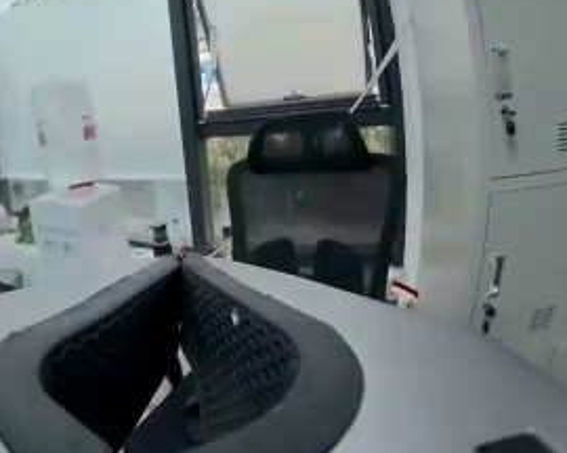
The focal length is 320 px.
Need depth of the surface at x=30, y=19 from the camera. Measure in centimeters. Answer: 126.8 centimeters
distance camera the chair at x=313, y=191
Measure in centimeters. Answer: 96.9 centimeters
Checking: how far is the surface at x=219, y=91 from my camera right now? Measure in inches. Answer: 61.3 inches
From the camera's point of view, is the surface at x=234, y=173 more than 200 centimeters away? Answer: No
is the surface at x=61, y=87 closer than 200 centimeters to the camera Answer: Yes
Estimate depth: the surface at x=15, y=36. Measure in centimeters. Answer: 132.2 centimeters
